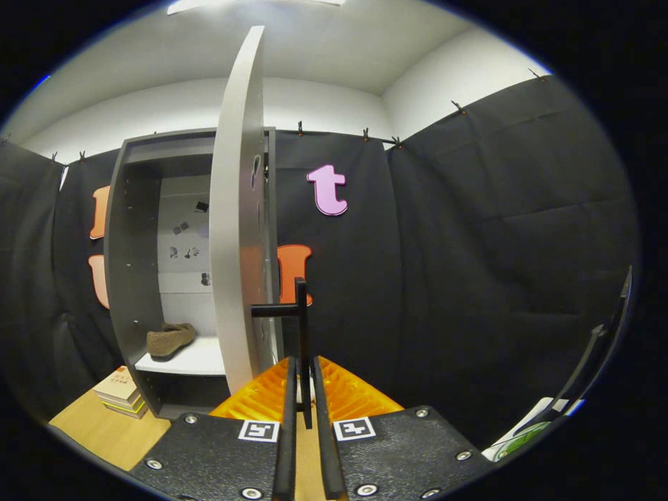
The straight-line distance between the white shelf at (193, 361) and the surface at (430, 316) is 96 cm.
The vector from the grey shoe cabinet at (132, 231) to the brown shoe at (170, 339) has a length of 34 cm.
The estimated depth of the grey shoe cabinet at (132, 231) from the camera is 44 cm.
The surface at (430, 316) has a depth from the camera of 98 cm.
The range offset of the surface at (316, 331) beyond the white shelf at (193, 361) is 54 cm.
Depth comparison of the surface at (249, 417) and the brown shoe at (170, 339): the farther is the brown shoe at (170, 339).
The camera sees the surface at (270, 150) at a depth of 46 cm.
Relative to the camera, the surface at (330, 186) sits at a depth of 107 cm.
